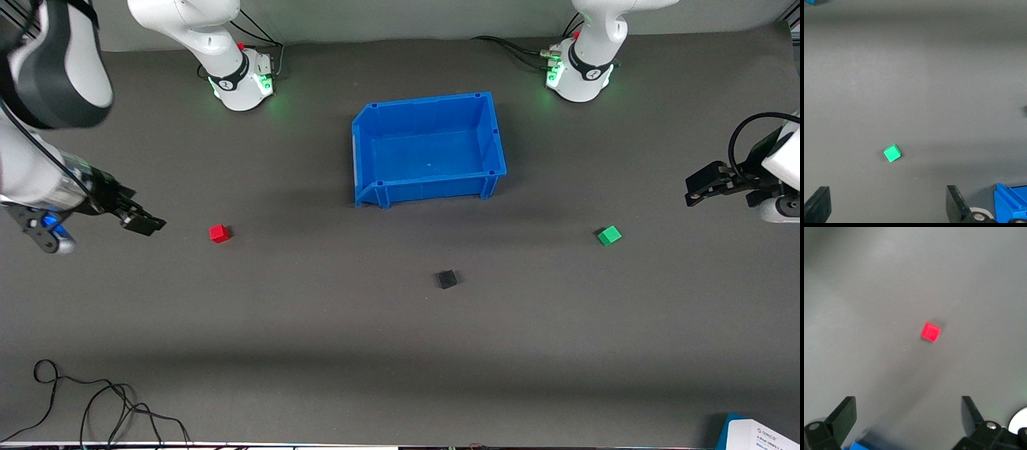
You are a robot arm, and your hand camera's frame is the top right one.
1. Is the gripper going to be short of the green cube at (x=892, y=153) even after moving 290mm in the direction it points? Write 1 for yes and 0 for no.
1
